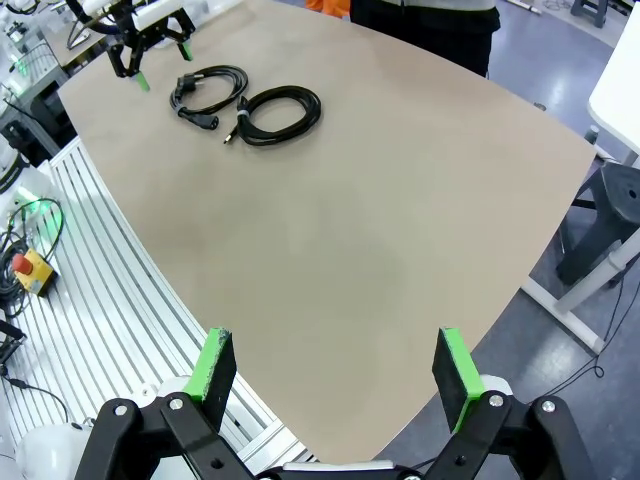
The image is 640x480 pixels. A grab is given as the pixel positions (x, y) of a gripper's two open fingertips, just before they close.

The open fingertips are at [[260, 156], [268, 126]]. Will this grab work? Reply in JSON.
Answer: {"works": true}

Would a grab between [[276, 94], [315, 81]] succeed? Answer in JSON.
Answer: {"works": false, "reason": "finger_hits_object"}

